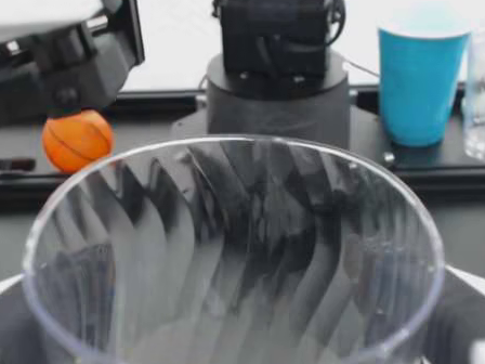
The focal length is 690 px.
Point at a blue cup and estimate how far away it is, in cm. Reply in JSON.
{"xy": [422, 50], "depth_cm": 59.9}
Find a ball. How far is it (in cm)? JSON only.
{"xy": [76, 140], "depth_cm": 61.3}
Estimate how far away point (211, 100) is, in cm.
58.9
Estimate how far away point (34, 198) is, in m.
0.611
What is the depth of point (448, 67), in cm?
61.2
